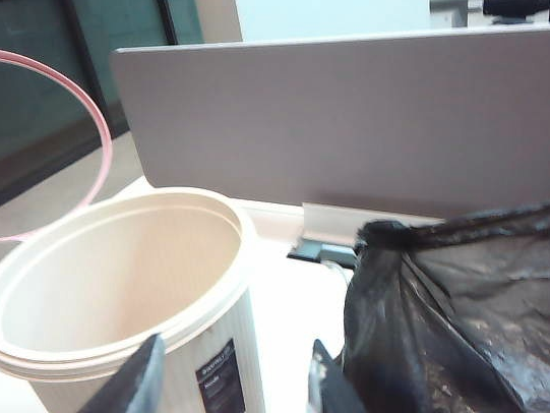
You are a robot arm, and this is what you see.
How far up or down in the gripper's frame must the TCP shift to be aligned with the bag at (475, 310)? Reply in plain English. Go 181 mm down.
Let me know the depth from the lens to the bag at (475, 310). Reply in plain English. I'd say 335 mm.
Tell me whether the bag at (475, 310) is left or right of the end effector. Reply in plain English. Right, judging by the image.
